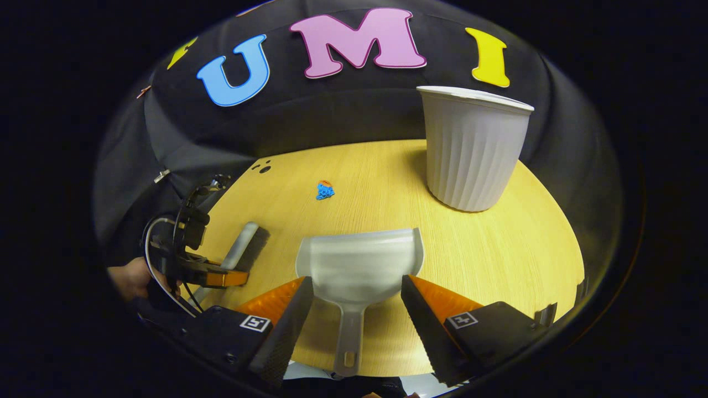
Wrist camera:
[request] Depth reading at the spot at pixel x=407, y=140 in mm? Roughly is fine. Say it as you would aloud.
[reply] Five hundred eighty-seven millimetres
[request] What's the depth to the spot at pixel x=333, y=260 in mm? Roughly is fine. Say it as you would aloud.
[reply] Two hundred seventy-five millimetres
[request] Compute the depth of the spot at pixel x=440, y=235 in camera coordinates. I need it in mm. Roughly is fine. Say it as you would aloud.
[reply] Two hundred seventy-seven millimetres
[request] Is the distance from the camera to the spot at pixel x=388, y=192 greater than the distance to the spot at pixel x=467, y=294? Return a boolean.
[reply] True
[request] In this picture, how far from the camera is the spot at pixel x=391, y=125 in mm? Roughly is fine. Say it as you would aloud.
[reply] Five hundred thirty-nine millimetres
